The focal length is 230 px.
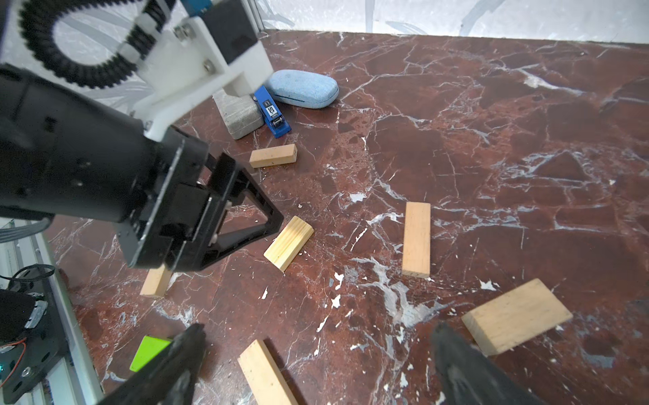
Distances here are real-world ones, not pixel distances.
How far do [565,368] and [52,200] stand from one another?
1.113ft

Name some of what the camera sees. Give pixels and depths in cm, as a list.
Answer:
- broad-faced pale wood block (516, 316): 17.4 cm

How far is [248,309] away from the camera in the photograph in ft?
0.852

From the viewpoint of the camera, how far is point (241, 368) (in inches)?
8.58

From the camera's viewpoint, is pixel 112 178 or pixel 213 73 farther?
pixel 213 73

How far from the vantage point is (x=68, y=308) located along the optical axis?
0.327 m

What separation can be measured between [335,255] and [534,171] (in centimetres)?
24.1

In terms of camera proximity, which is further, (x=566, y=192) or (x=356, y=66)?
(x=356, y=66)

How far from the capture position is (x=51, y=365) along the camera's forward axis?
284 millimetres

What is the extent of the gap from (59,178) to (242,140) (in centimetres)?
34.3

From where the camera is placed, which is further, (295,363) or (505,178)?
(505,178)

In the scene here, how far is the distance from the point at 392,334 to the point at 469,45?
1.513 ft

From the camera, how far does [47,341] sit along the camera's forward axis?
298 millimetres

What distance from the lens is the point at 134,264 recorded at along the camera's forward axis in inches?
4.49

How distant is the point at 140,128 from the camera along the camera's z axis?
5.05 inches

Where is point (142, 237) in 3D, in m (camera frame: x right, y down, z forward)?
(-0.087, 0.016, 0.115)

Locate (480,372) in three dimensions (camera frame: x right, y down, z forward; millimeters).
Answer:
(49, 46, 67)

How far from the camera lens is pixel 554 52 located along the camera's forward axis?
338 mm
